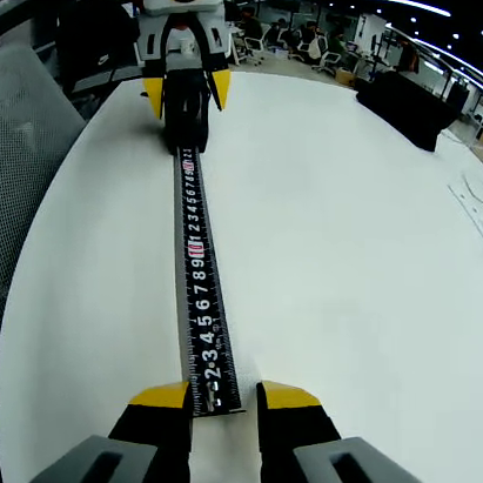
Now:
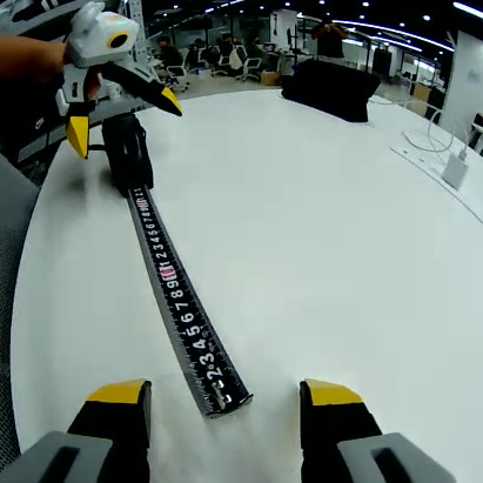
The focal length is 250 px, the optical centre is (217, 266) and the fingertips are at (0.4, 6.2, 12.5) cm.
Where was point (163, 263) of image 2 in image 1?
[194, 237]
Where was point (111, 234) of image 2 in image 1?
[147, 189]
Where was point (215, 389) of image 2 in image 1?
[208, 389]
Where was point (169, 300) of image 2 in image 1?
[189, 280]
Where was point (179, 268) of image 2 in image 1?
[209, 247]
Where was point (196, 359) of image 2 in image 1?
[199, 352]
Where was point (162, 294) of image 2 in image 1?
[184, 271]
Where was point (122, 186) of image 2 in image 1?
[172, 142]
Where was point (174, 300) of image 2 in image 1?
[194, 281]
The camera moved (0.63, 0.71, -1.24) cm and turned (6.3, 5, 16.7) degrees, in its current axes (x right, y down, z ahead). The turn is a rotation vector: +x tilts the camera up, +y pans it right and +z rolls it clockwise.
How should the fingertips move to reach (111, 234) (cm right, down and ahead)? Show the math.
In image 1: (147, 189)
Lens distortion: small
Without the rotation = (147, 189) rotated by (-6.3, -5, -16.7) degrees = (109, 242)
Parallax in y = 242 − 234 = 8 px, too small to triangulate
Depth ≈ 22.6 cm
Right of the camera ≈ -10.3 cm
Down from the camera ≈ -3.1 cm
From the fingertips = (right, down, depth) − fingertips = (-10.3, -3.1, 22.6) − (0.4, 6.2, 12.5) = (-10.7, -9.3, 10.1) cm
Is that point where the fingertips would close? no
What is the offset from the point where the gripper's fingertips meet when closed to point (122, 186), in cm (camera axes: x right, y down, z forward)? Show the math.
In image 1: (172, 142)
Lens distortion: too large to triangulate
Depth ≈ 25.5 cm
Right of the camera ≈ -10.5 cm
Down from the camera ≈ -8.9 cm
From the fingertips = (right, down, depth) − fingertips = (-10.5, -8.9, 25.5) − (0.4, 6.2, 12.5) = (-10.9, -15.1, 13.0) cm
Is that point where the fingertips would close? no
